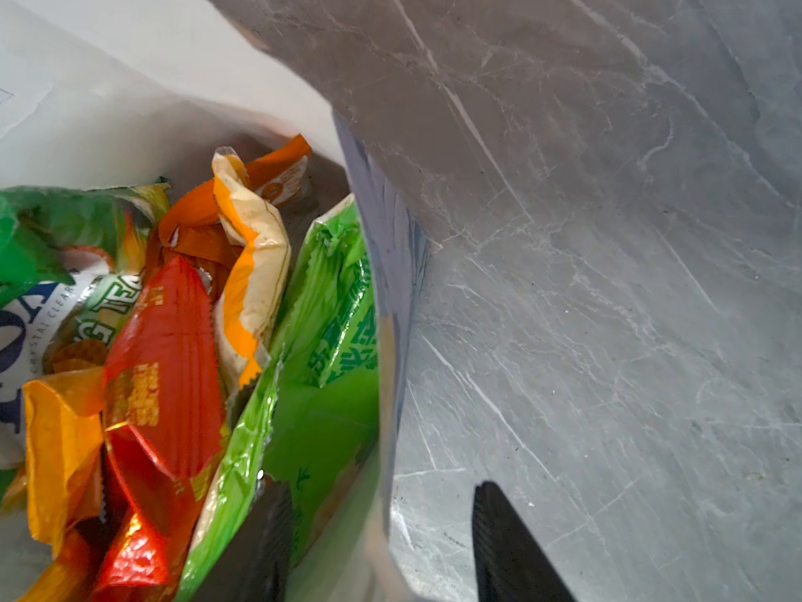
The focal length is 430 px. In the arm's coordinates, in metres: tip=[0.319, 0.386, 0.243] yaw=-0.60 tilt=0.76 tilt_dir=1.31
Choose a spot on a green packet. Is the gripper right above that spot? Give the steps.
Green packet: pixel (4, 279)
Where the gripper would land: (479, 416)
Error right in the image ≈ -0.118 m
Error up in the image ≈ 0.051 m
Image right, in the arm's axes = (cos(yaw), sin(yaw)) = (cos(-0.60), sin(-0.60)) = (0.825, -0.565)
Image up, in the arm's axes = (-sin(yaw), cos(yaw)) = (0.565, 0.825)
Move = error right * image right + error up * image up = -0.118 * (0.825, -0.565) + 0.051 * (0.565, 0.825) = (-0.069, 0.109) m
Goal = tip + move = (0.319, 0.386) + (-0.069, 0.109) = (0.250, 0.495) m
Distance to move = sqrt((-0.069)^2 + 0.109^2) = 0.129 m
Lined up (within 0.02 m)? 0.129 >= 0.02, so no
